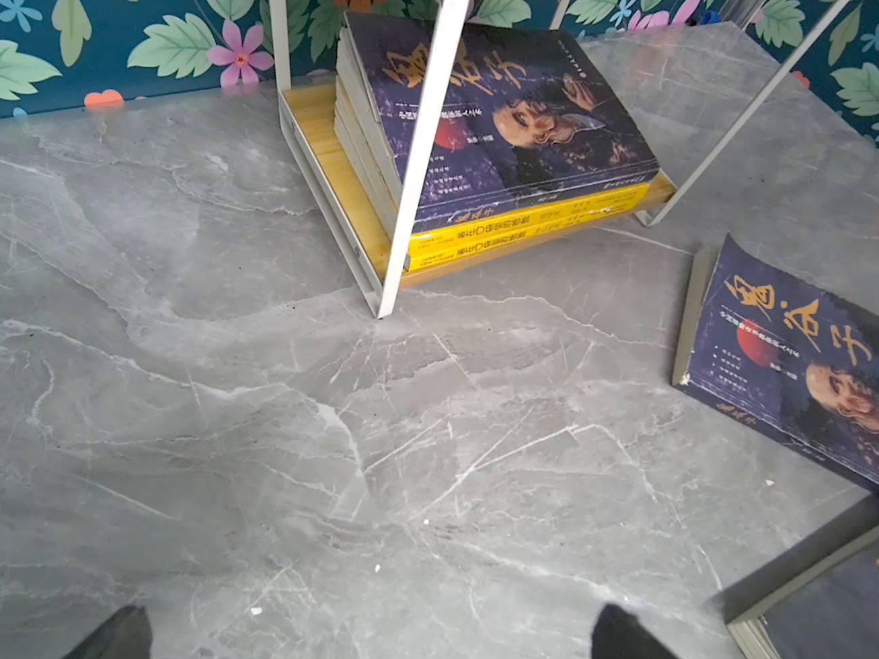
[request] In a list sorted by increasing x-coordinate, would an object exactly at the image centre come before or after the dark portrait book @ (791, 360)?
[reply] before
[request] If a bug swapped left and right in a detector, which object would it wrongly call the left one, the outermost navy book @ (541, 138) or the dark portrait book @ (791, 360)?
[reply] the dark portrait book
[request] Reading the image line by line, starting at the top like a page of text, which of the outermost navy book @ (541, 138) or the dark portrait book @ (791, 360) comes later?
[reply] the dark portrait book
